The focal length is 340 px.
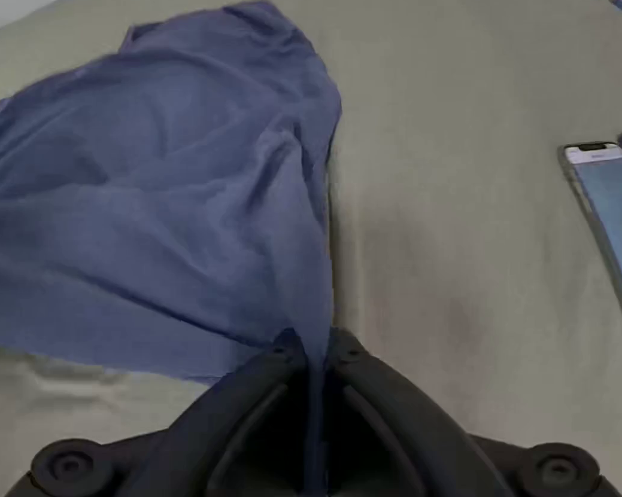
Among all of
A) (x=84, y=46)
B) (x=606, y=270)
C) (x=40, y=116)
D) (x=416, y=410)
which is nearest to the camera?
(x=416, y=410)

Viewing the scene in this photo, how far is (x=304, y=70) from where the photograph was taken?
0.791 feet

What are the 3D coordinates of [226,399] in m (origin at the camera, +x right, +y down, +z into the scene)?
(-0.020, 0.036, 0.076)

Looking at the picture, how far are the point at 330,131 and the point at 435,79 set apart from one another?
110 millimetres

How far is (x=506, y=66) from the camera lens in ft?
0.806

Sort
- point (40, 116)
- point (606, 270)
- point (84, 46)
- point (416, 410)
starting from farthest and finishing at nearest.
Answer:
point (84, 46) → point (40, 116) → point (606, 270) → point (416, 410)

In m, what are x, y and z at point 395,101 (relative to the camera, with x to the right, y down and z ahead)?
(0.066, -0.113, 0.240)

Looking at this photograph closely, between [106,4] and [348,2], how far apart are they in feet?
1.719

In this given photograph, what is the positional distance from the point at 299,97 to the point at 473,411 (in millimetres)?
226

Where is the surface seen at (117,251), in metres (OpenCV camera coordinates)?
(-0.115, 0.006, 0.183)

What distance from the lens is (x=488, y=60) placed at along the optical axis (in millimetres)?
252

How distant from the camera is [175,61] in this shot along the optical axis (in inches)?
9.45

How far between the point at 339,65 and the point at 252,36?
84mm

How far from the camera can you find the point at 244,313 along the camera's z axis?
0.172 meters

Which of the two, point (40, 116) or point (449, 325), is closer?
point (449, 325)

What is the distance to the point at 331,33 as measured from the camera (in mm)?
295

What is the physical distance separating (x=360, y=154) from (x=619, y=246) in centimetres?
19.3

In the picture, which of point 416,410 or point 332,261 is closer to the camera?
point 416,410

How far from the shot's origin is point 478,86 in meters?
0.239

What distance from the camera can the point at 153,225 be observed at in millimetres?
186

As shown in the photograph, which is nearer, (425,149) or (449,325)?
(449,325)

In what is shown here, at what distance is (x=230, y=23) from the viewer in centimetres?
26.5

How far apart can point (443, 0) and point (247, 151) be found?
0.328 meters
